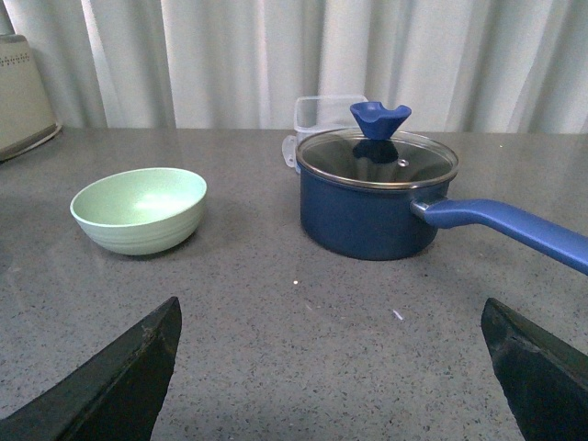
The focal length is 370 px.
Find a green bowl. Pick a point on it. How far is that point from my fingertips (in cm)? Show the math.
Where the fingertips would meet: pixel (323, 307), depth ≈ 10.0 cm
Green bowl: pixel (137, 209), depth ≈ 43.8 cm
Ahead = object depth − fingertip depth = 43.8 − 10.0 = 33.8 cm
Right of the fingertips ≈ -19.7 cm
Down from the fingertips ≈ -4.2 cm
Straight-line distance = √(ahead² + right² + down²) = √(33.8² + (-19.7)² + (-4.2)²) = 39.3 cm
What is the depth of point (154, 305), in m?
0.32
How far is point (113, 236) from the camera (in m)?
0.34
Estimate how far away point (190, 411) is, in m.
0.24
